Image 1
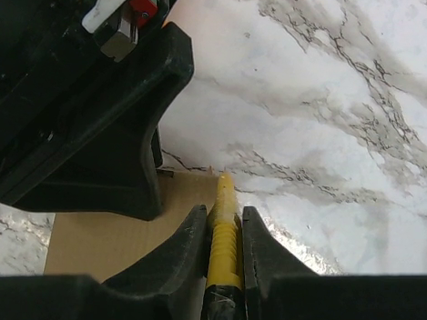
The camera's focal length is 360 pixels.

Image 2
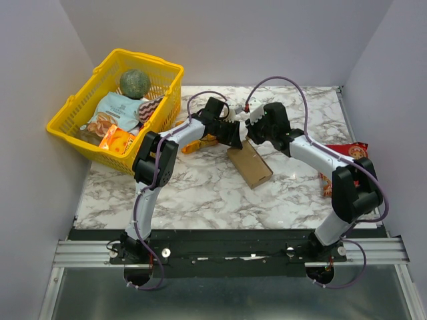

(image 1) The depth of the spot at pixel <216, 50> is two hundred seventy-three millimetres.
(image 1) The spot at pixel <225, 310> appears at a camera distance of eighty-three millimetres.
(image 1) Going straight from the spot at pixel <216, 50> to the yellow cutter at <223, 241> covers one hundred ninety-four millimetres.
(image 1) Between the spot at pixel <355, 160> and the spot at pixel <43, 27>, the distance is two hundred twenty-nine millimetres.
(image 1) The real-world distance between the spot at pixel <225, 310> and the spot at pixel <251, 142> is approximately one hundred ninety-three millimetres.
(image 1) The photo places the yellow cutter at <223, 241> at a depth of one hundred twelve millimetres.
